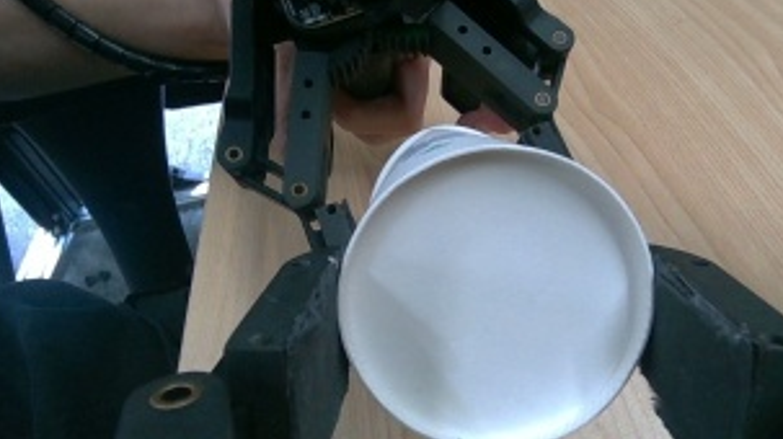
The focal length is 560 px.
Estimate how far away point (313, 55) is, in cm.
17.6
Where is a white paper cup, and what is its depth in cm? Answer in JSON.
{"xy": [494, 287], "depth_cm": 9.2}
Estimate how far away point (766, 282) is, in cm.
22.1
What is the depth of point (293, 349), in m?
0.07
